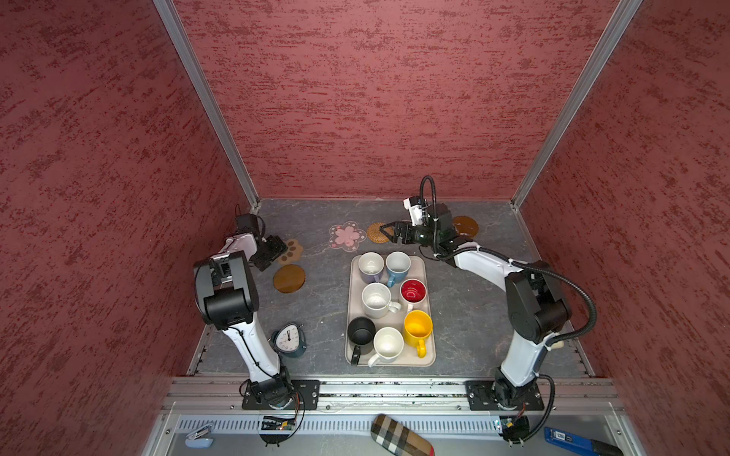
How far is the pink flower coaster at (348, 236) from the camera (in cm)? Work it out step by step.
Edges: (329, 236), (366, 236)
Real size ≈ 15.2 cm
Size in pixels = 366 − 329 = 37 px
Focal length ≈ 280 px
Depth = focal length × real size ÷ size in pixels = 280 × 15.2 ÷ 37 = 115.0 cm
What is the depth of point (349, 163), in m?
1.122
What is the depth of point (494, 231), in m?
1.134
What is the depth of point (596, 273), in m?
0.822
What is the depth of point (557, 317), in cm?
50.6
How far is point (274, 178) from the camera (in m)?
1.194
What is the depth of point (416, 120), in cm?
96.5
